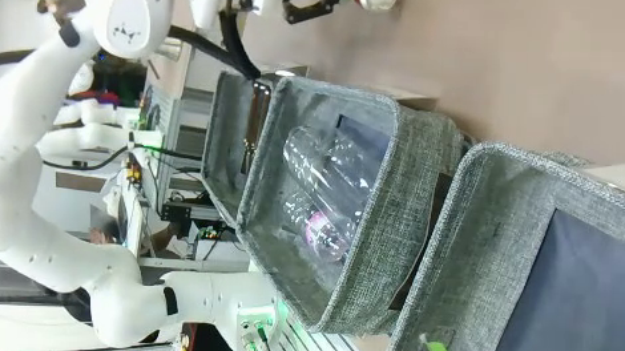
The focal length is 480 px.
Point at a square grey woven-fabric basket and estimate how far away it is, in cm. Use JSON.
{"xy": [349, 301], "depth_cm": 40.8}
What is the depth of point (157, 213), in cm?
239.9
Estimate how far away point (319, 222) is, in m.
0.556
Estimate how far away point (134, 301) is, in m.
0.913
